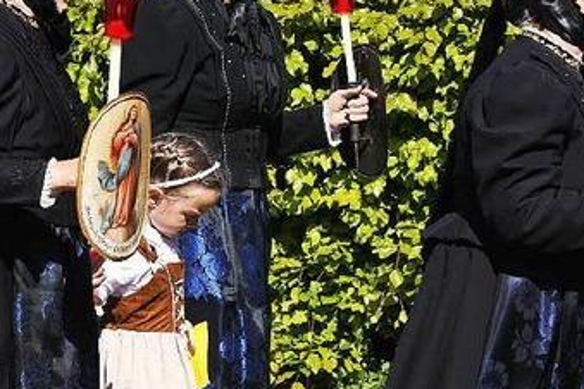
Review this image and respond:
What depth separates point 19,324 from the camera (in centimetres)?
853

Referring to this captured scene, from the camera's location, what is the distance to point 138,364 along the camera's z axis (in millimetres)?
9876

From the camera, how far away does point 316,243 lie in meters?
15.1

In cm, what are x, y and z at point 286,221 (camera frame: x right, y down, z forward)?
(-2, 11, 1518)

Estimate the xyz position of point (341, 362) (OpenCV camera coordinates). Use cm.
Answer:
(21, 69, 1553)

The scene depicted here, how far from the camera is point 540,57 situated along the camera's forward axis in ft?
28.8

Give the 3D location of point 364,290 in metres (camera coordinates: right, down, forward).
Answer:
(0.29, 0.38, 15.07)

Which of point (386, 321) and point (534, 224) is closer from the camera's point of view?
point (534, 224)

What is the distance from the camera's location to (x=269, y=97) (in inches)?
435

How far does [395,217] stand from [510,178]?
21.6 ft

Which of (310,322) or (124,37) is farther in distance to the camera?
(310,322)

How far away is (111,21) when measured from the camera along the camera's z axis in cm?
847

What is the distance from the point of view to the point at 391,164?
48.7 feet

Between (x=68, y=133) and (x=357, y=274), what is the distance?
256 inches

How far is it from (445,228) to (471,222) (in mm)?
101

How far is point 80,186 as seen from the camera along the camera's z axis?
26.0 ft

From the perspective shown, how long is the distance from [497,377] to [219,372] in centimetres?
234

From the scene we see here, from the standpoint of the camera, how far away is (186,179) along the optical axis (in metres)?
9.75

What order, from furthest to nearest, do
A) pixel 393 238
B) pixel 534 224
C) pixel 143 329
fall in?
pixel 393 238 → pixel 143 329 → pixel 534 224

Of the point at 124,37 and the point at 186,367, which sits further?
the point at 186,367

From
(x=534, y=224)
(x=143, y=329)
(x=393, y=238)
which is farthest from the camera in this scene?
(x=393, y=238)

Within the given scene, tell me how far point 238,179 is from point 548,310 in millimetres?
2350

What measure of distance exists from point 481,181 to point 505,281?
0.26 meters
